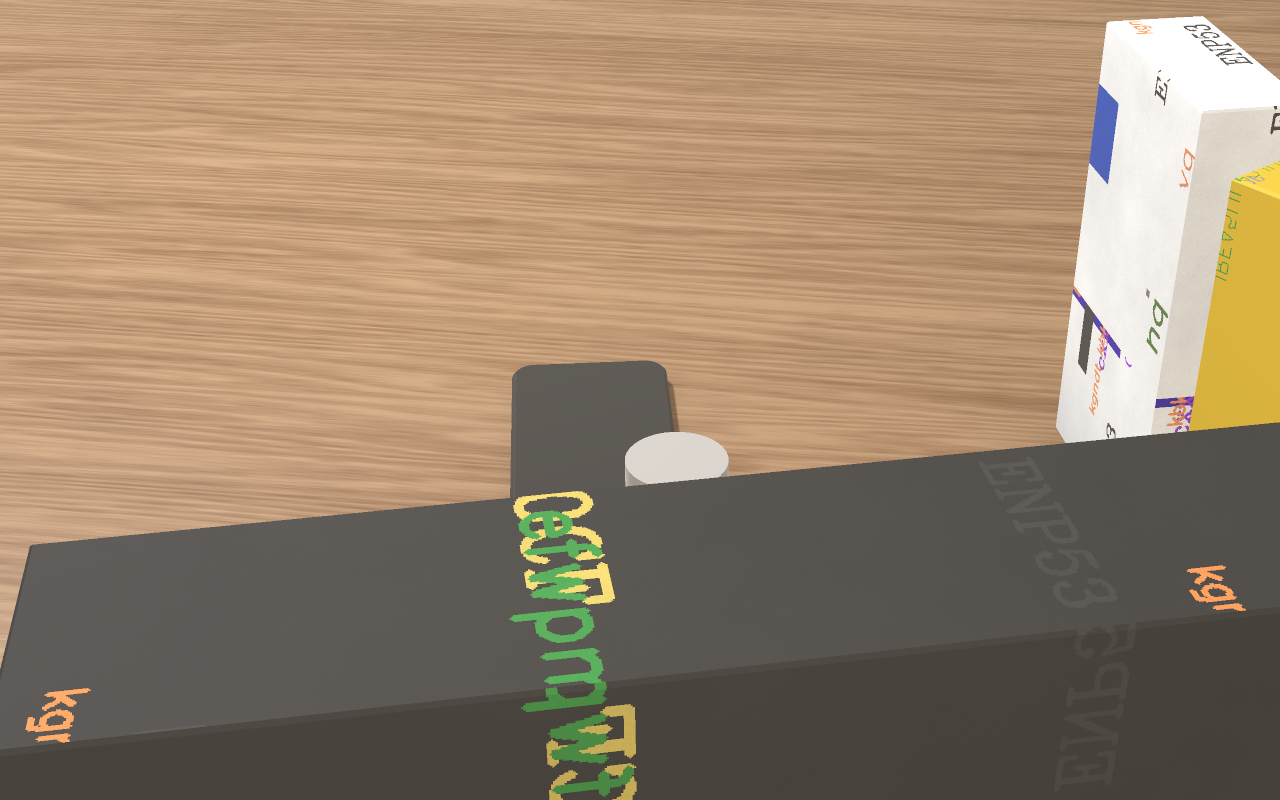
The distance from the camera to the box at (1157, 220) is 62.6 centimeters.
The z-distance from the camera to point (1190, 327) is 62.6 centimeters.
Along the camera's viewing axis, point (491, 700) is 29.1 centimeters out.
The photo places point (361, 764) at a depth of 29.3 centimeters.
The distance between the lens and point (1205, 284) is 61.7 centimeters.
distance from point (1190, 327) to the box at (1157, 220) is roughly 4.0 centimeters
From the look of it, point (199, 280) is 88.2 centimeters from the camera.
